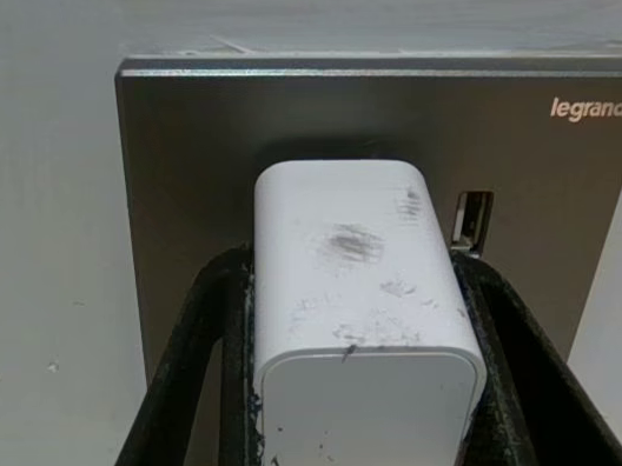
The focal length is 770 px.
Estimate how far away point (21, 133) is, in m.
0.13
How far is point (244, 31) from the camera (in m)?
0.12
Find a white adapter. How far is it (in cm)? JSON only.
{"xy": [362, 391], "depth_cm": 9.9}
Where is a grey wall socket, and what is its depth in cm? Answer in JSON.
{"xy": [567, 179], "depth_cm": 12.9}
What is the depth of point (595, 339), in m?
0.16
